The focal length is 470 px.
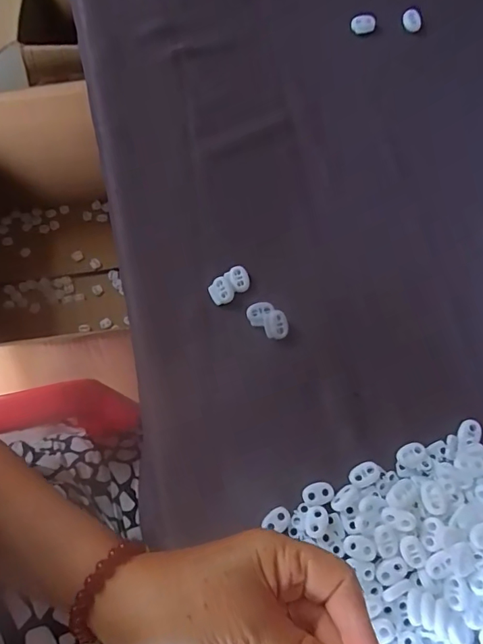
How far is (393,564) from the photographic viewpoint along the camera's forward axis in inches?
12.46

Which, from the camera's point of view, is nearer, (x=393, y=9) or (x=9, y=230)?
(x=393, y=9)

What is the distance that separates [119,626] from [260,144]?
39.2 centimetres

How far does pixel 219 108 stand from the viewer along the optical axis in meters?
0.449

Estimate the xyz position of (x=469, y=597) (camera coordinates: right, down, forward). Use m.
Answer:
(0.149, 0.182, 0.305)

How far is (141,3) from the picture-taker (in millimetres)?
485

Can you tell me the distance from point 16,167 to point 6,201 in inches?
3.21

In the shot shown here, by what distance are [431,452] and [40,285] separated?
2.737 feet

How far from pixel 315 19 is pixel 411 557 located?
1.622 feet

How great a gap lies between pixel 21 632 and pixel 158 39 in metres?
0.513

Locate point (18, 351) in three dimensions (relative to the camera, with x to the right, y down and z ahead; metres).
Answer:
(-0.298, 0.041, 0.609)

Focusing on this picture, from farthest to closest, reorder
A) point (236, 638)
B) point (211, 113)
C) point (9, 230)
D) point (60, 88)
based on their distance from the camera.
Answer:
point (9, 230), point (60, 88), point (211, 113), point (236, 638)

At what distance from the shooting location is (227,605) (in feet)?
0.680

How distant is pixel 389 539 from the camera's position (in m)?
0.318

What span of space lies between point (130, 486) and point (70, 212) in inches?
29.57

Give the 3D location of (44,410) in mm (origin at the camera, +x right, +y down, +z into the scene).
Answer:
(-170, 77, 392)

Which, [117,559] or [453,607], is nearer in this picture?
[117,559]

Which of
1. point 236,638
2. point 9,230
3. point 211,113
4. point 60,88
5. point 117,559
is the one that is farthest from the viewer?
point 9,230

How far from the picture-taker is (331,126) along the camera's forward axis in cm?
45.7

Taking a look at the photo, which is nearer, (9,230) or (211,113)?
(211,113)

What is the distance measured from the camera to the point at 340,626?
0.219 meters

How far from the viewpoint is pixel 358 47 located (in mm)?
485

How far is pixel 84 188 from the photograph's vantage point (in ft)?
3.308
